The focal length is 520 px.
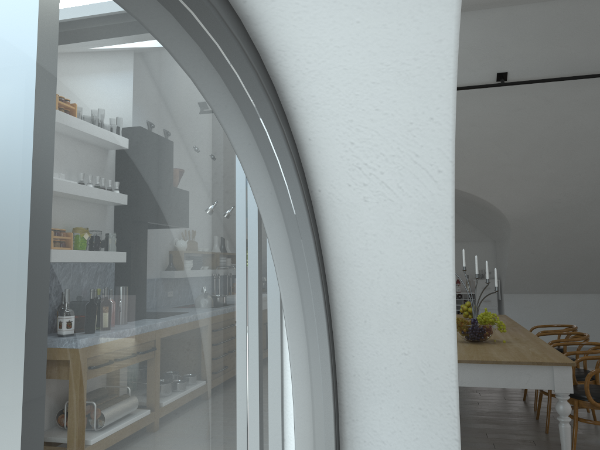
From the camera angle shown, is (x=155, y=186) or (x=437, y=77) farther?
(x=155, y=186)

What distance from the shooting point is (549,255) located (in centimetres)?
833

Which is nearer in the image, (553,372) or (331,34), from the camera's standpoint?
(331,34)

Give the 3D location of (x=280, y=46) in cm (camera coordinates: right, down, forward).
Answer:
(-3, -21, 69)

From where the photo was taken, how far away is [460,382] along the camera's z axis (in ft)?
11.9

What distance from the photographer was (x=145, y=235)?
3327 cm

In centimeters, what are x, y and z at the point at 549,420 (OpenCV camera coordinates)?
(215, 182, 447)

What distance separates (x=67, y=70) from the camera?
32.3 metres

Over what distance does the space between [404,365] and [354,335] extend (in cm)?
12

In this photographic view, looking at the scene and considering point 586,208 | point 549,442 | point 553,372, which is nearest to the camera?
point 553,372

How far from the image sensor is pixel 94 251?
109 feet

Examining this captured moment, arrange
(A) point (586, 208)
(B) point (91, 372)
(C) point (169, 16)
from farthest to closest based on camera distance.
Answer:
(B) point (91, 372)
(C) point (169, 16)
(A) point (586, 208)

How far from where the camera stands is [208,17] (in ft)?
1.90

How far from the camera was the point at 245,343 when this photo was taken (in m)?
27.3

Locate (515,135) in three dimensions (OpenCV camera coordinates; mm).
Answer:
(2769, -949, 6680)

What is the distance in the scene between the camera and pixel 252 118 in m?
14.8

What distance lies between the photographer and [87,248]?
1311 inches

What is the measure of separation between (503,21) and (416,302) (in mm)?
5404

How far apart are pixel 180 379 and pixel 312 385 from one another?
814 inches

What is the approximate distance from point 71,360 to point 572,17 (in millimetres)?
32949

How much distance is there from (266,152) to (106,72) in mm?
22230

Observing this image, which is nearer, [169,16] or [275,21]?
[275,21]

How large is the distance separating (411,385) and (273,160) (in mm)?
13448
